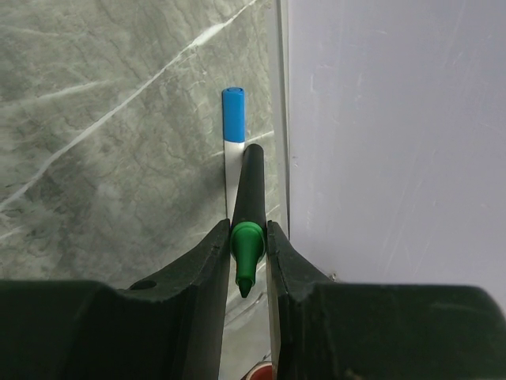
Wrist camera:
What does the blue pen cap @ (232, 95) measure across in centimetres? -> 1.3cm or so.
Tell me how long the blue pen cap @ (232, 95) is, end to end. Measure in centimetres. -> 3.3cm or so.
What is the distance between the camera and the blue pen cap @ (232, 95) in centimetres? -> Approximately 17.5cm.
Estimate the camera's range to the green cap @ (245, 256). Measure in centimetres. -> I'd say 9.7cm.
